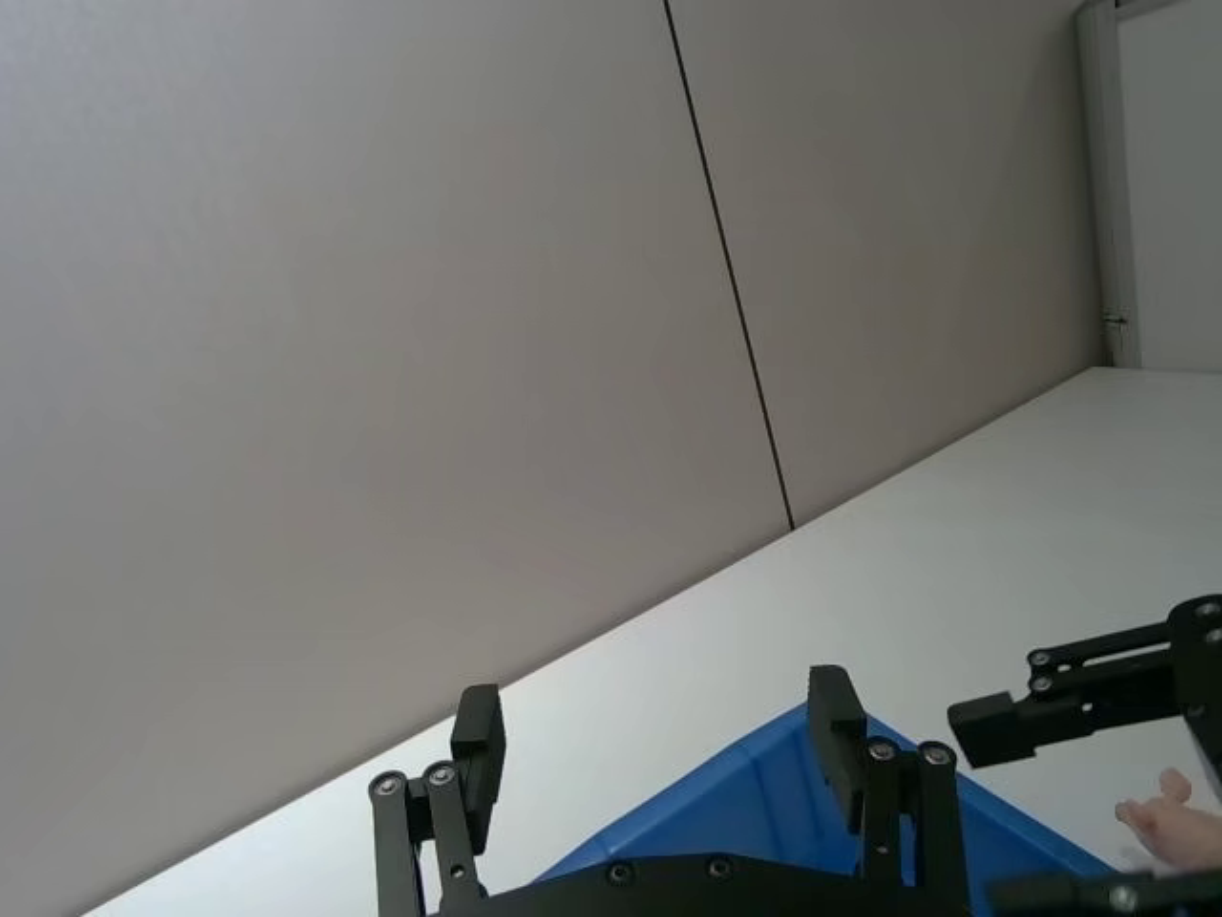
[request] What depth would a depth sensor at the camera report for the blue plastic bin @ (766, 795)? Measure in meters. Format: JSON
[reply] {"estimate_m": 0.329}
